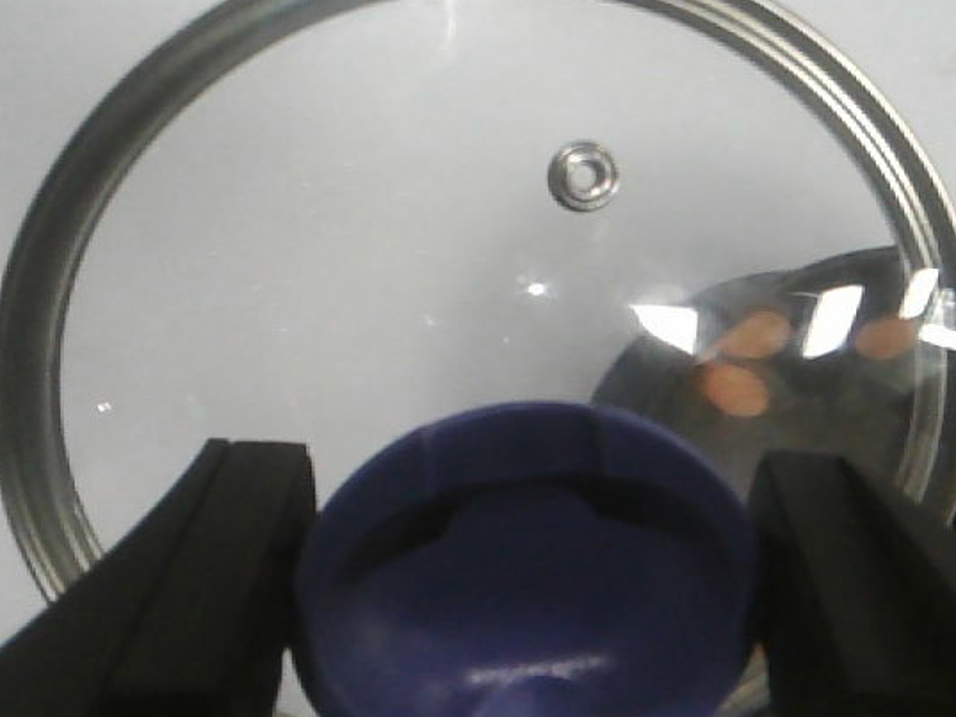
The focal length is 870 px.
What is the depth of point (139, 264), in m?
0.294
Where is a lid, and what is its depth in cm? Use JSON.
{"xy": [447, 171], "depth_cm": 30.7}
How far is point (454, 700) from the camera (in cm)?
9.9
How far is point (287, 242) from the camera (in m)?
0.300
